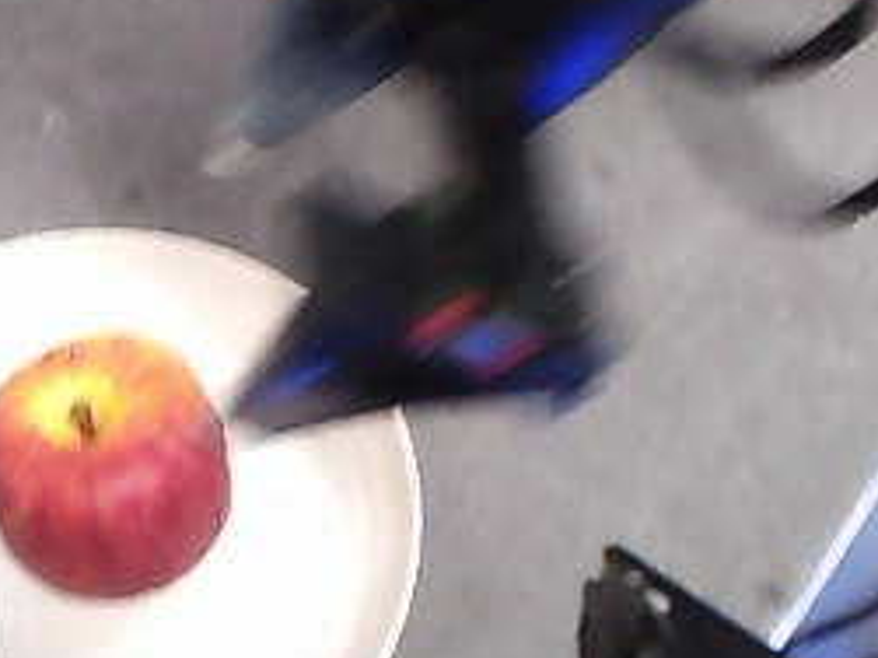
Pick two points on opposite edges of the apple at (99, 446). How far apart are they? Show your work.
Real span ~ 7.4 cm
Edges: (65, 344), (147, 590)
Apparent span = sqrt((147 - 65)**2 + (590 - 344)**2) = 259 px
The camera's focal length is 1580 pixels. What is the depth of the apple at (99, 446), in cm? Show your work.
Depth = focal length * real span / apparent span = 1580 * 7.4 / 259 = 45.1 cm
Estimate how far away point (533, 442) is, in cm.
49.8
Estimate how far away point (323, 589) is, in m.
0.468
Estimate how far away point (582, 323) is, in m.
0.309
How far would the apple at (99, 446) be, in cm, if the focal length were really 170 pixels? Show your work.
Depth = focal length * real span / apparent span = 170 * 7.4 / 259 = 4.9 cm
